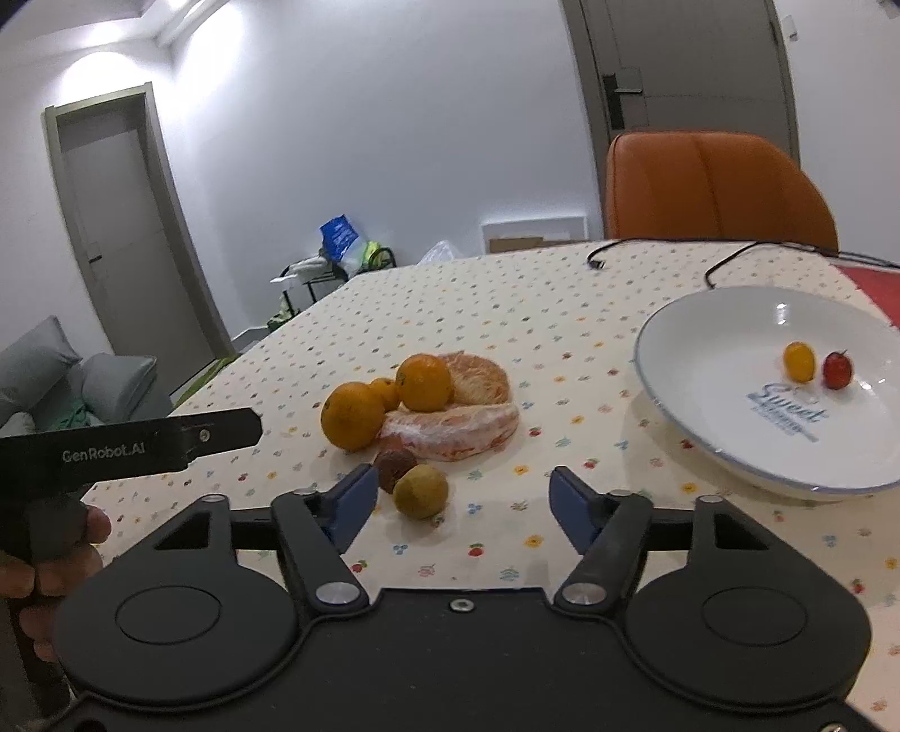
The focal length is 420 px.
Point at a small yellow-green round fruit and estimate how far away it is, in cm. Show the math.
Location: (420, 494)
Endpoints: (403, 475), (439, 511)
Span in the image = √((439 - 403)² + (511 - 475)²) = 51 px
Physical span ≈ 2.5 cm
Depth = focal length · physical span / span in the image = 420 · 2.5 / 51 = 20.6 cm
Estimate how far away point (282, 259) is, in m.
2.280
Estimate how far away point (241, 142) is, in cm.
193.9
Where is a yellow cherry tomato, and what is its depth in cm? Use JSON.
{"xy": [798, 354], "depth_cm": 20.5}
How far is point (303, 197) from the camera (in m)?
2.017
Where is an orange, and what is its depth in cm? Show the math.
Location: (351, 418)
Endpoints: (330, 394), (375, 439)
Span in the image = √((375 - 330)² + (439 - 394)²) = 64 px
Physical span ≈ 3.9 cm
Depth = focal length · physical span / span in the image = 420 · 3.9 / 64 = 25.6 cm
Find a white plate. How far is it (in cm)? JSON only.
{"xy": [707, 354], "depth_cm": 24.7}
